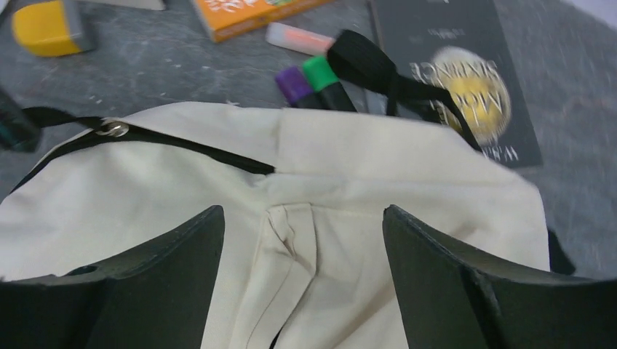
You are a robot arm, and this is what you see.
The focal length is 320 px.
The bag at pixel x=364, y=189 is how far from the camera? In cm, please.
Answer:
23.1 centimeters
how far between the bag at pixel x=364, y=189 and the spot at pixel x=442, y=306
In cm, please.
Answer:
14.7 centimeters
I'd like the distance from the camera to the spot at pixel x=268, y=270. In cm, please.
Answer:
21.8 centimeters
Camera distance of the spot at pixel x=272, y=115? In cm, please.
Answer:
24.5 centimeters
